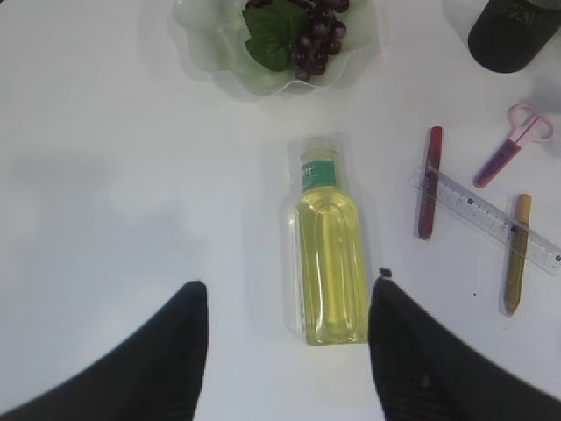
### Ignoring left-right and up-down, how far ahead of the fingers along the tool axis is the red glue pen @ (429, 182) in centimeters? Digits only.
34.0

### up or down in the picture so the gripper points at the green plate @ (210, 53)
up

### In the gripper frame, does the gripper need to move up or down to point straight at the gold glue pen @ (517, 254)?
down

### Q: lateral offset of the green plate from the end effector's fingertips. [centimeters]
left 8.4

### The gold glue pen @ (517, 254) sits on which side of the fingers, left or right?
right

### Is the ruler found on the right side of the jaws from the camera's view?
yes

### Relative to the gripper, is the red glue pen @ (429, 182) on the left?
no

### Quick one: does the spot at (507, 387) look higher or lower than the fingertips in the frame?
lower

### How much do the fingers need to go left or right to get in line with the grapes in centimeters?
right 2.4

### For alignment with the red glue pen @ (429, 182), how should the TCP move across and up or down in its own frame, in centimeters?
right 15.5 and down 8.1

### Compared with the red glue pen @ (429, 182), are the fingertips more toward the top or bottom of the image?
bottom

